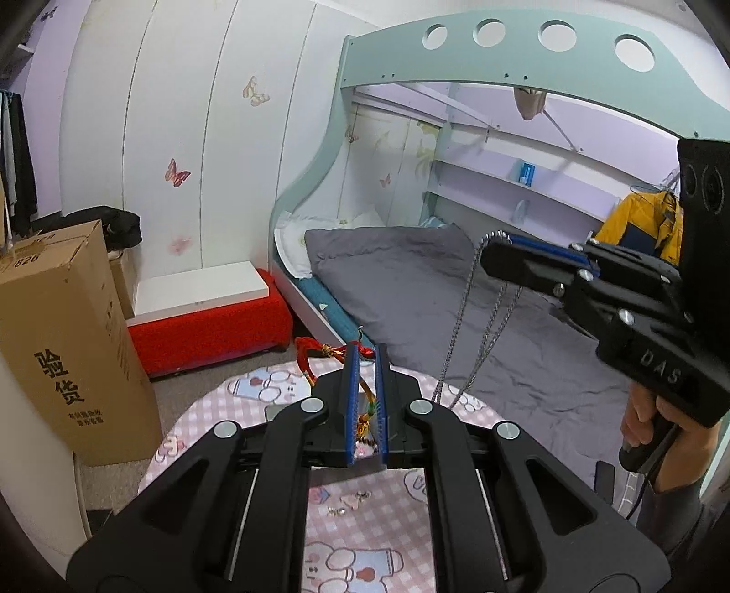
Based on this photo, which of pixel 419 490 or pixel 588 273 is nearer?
pixel 588 273

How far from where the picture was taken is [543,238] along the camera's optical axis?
4.536 ft

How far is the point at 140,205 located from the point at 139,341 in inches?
23.23

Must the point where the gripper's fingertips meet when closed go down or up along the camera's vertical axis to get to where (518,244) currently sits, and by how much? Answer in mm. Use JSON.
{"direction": "up", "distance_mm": 52}

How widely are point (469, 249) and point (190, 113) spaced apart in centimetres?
173.1

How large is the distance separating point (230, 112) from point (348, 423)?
135.4 centimetres

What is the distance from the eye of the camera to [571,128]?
110.1 centimetres

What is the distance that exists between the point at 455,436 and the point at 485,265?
0.265 feet

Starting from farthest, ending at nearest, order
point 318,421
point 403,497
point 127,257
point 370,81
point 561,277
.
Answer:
1. point 370,81
2. point 127,257
3. point 403,497
4. point 561,277
5. point 318,421

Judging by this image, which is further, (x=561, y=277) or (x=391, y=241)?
(x=391, y=241)

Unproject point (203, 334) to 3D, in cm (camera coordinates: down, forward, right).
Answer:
(22.4, 103.9, -69.0)

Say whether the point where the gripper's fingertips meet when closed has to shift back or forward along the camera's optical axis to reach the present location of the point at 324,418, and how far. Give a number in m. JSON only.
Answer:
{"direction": "back", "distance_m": 0.055}

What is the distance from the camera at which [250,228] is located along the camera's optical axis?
4.410 feet

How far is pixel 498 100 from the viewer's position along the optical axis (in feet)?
4.63

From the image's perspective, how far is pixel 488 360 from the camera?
862 mm

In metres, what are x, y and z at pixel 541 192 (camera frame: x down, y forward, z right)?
(-0.479, 1.265, 0.945)

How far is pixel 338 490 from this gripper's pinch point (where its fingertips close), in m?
0.27

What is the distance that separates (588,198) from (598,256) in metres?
1.54

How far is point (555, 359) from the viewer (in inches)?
33.61

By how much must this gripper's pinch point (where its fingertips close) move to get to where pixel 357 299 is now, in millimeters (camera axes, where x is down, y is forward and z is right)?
(36, 942, -35)

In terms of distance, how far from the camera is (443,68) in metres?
0.73

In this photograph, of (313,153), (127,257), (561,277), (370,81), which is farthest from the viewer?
(313,153)

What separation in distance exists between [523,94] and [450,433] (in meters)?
0.92

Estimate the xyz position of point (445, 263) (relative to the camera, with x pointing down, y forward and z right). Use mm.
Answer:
(-91, 1443, 415)

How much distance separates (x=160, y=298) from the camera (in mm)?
981

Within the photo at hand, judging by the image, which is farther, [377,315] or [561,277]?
[377,315]

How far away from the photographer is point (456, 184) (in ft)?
5.91
